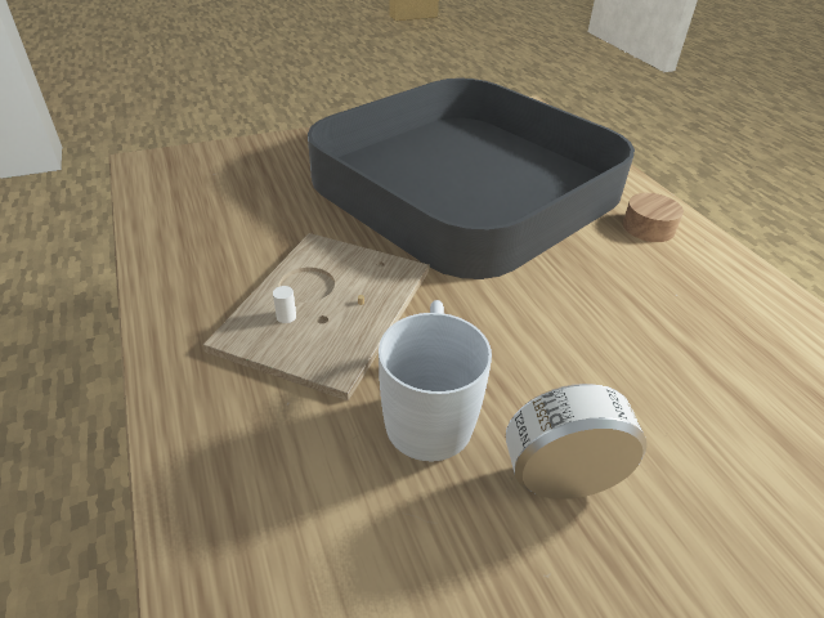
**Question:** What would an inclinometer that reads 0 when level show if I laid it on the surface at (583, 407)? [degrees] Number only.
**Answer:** 6

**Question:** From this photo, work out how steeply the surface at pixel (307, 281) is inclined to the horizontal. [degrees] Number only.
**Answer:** 0

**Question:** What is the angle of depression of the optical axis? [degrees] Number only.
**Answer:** 41

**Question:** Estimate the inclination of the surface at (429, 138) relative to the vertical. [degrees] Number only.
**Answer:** 90

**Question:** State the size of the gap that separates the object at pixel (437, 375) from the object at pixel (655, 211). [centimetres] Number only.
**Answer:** 29

